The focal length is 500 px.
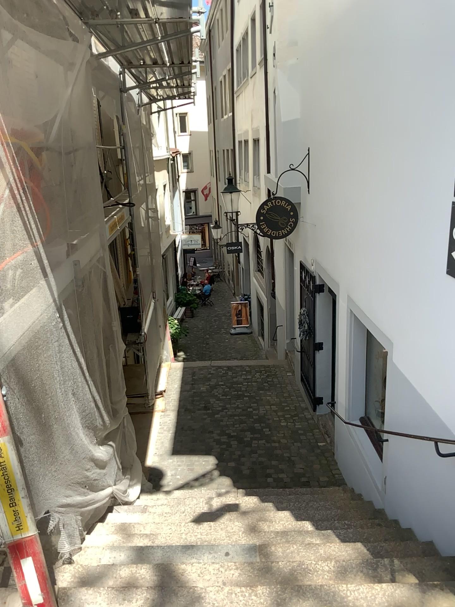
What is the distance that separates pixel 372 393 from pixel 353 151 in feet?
7.04

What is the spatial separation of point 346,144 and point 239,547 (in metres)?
3.53

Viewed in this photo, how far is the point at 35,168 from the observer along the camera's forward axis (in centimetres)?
275

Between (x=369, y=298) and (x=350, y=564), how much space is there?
215 cm

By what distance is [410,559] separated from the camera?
117 inches

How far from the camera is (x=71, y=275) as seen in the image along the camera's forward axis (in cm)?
349

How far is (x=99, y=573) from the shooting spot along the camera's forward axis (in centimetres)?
289

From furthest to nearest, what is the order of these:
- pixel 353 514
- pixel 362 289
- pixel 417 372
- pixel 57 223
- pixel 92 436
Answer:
pixel 362 289 → pixel 353 514 → pixel 92 436 → pixel 417 372 → pixel 57 223

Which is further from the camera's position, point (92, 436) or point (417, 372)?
point (92, 436)

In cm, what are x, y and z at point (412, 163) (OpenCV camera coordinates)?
(117, -88, 320)

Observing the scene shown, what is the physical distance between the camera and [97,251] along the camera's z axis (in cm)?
448

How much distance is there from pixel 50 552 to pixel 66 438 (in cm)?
74

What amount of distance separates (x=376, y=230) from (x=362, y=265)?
51 centimetres

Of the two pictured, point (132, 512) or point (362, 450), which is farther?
point (362, 450)

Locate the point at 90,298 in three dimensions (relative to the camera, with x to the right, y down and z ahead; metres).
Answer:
(-1.12, -0.02, 4.08)

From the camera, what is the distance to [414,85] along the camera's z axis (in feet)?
10.2

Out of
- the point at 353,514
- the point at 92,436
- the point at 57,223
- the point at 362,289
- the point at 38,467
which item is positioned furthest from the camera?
the point at 362,289

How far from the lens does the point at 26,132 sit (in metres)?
2.59

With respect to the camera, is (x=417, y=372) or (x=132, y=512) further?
(x=132, y=512)

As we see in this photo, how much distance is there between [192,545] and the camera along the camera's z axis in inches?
133

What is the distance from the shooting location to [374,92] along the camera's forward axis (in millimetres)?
3840

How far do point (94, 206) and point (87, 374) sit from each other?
157 centimetres

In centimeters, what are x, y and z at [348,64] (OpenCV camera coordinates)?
(107, -212, 450)
